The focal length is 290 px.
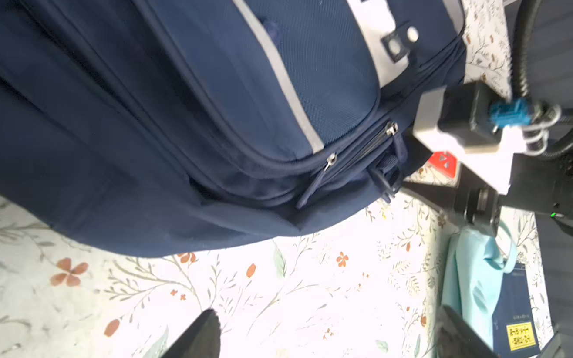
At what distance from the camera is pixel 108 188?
147 mm

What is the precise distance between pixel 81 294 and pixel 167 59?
0.12 meters

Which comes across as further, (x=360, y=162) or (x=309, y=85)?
(x=360, y=162)

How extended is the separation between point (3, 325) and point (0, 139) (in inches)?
3.39

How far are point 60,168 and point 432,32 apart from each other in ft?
1.09

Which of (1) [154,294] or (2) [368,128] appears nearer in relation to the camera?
(1) [154,294]

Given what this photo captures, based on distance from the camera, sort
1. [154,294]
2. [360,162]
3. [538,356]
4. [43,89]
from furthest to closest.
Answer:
[538,356]
[360,162]
[154,294]
[43,89]

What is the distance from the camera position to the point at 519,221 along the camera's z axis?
0.51 metres

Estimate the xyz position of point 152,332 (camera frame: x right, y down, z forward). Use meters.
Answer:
(-0.076, 0.083, 0.191)

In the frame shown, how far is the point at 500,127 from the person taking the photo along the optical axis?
16.0 cm

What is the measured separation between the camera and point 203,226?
17.4cm

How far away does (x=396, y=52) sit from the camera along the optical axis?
268 mm

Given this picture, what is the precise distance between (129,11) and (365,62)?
0.16 m

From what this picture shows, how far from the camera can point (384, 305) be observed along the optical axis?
0.30 meters

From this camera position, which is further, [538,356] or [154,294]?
[538,356]

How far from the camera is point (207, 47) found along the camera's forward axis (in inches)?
6.18

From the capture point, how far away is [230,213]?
171mm

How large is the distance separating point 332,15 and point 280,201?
0.13 metres

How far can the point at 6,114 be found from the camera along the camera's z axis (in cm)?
13.0

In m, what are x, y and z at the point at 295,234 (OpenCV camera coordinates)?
(0.008, 0.034, 0.201)

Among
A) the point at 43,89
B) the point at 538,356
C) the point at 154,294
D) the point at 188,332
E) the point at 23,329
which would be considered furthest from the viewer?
the point at 538,356

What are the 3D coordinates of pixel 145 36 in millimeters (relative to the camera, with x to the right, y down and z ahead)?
(-68, -66, 150)

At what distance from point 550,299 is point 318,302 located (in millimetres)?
673
